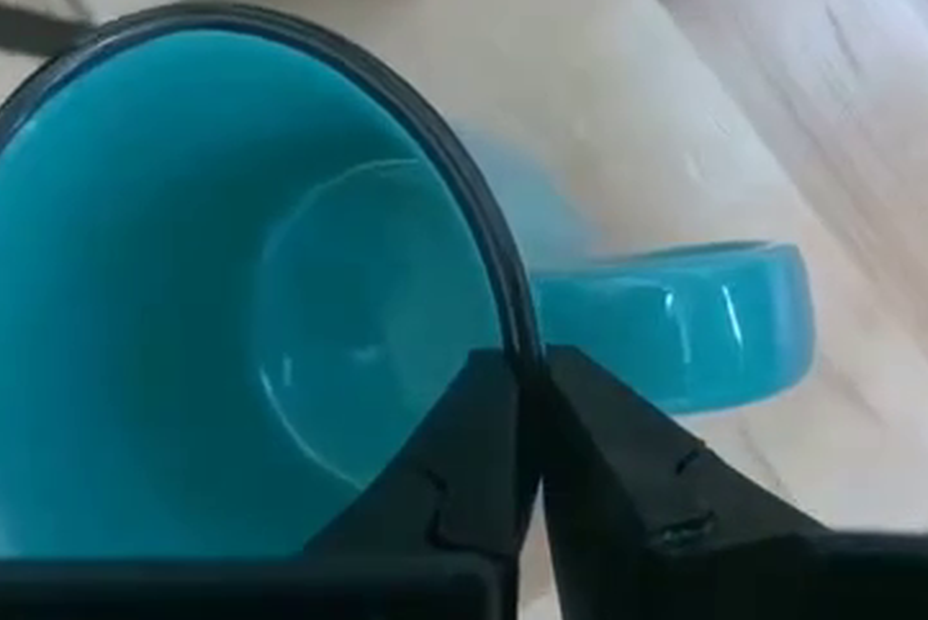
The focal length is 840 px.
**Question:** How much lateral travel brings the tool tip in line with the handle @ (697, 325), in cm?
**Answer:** 2.6 cm right

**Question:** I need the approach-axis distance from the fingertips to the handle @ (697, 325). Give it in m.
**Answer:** Approximately 0.007 m

